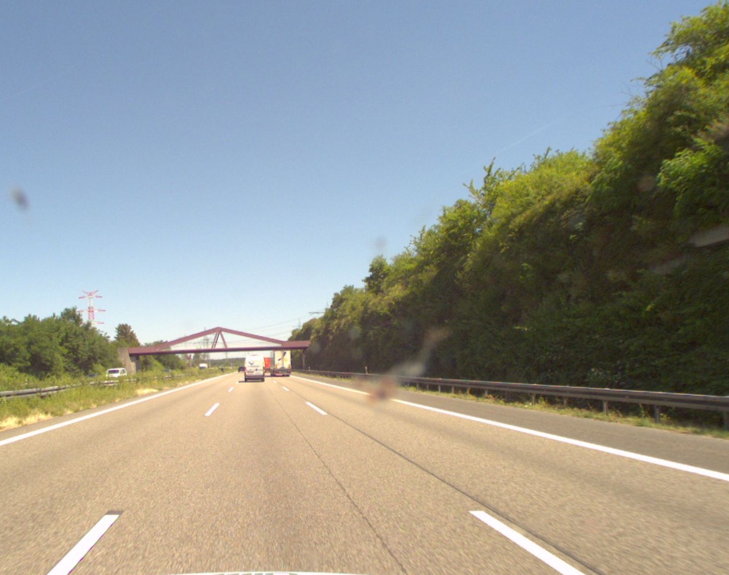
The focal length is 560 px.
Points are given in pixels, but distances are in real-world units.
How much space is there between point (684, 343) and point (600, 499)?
1354cm

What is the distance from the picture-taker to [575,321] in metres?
23.5

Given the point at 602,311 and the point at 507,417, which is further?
the point at 602,311

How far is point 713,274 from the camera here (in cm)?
1820

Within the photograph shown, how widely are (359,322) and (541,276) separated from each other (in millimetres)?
41401

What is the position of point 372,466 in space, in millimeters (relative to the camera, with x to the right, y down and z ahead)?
(73, 2633, 8189)

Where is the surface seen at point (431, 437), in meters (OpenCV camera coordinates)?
(1.28, 3.07, 11.64)

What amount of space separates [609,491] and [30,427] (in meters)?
12.5

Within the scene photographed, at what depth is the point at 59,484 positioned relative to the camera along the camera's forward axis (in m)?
6.36

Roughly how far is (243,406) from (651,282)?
13.7 meters

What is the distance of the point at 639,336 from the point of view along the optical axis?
20.2 meters

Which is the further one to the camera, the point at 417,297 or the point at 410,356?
the point at 417,297

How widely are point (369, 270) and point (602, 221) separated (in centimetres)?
4311

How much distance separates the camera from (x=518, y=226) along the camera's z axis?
101 feet

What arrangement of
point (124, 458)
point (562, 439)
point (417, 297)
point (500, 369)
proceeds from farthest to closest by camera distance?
point (417, 297) > point (500, 369) > point (562, 439) > point (124, 458)

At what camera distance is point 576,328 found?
76.1 ft

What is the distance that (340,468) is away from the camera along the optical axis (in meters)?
8.01

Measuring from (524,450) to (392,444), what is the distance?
2226 millimetres

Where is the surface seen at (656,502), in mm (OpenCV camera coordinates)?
(2988, 2294, 6451)

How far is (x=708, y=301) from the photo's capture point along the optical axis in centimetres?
1797

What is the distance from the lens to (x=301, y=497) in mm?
6046

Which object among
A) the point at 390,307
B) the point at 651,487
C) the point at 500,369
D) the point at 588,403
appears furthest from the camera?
the point at 390,307

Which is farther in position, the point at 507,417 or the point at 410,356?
the point at 410,356
